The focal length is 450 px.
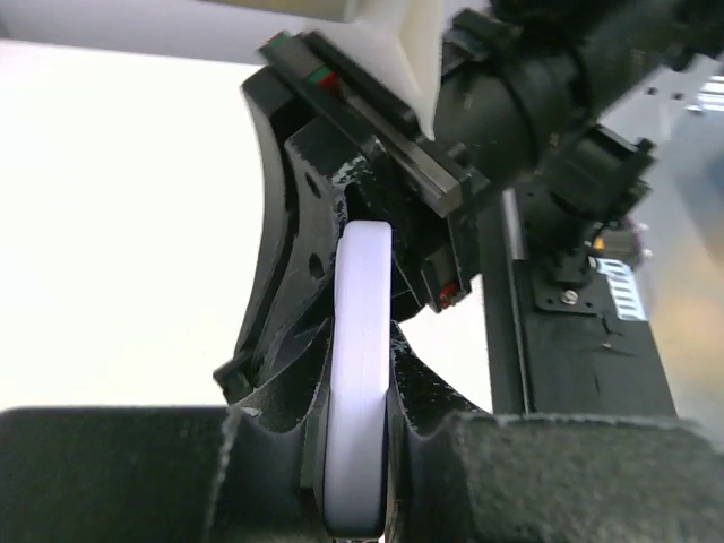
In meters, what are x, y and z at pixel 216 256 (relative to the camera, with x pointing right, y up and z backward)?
(-0.146, 0.022, -0.436)

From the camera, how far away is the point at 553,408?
1.251 feet

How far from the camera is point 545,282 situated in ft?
1.45

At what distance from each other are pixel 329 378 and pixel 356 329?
0.041 feet

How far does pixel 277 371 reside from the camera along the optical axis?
0.17 m

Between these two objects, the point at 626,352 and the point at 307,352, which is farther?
the point at 626,352

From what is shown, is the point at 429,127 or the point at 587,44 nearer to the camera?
the point at 429,127

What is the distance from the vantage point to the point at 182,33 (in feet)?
1.98

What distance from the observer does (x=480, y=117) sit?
0.426 ft

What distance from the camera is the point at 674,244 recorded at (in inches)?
19.17

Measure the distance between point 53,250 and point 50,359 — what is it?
0.373 feet

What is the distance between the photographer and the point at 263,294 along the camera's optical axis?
0.654ft

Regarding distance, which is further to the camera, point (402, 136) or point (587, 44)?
point (587, 44)

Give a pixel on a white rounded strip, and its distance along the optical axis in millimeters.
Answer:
(360, 373), 88 millimeters

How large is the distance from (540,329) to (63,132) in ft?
1.83

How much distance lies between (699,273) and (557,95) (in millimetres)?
456

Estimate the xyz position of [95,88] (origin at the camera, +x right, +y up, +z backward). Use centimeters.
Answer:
(-33.1, 23.3, -53.9)

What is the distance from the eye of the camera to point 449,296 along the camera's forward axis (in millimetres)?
179
